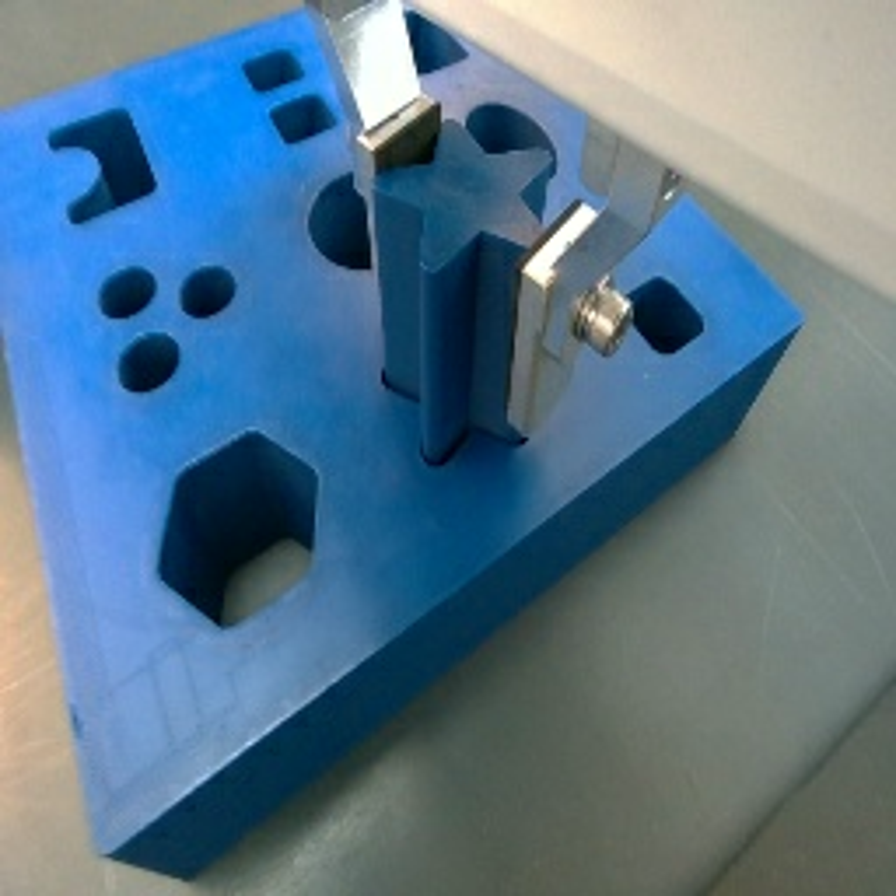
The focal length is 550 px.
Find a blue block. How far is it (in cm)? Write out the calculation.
Pixel: (190, 306)
Edge pixels: (53, 99), (488, 630)
Size in the image = sqrt((488 - 53)^2 + (630 - 99)^2) = 686 px
Real size: about 23.4 cm
Distance = focal length * real size / size in the image = 550 * 23.4 / 686 = 18.8 cm
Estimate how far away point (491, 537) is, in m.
0.14
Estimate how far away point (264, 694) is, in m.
0.12
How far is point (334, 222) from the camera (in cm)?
21.3
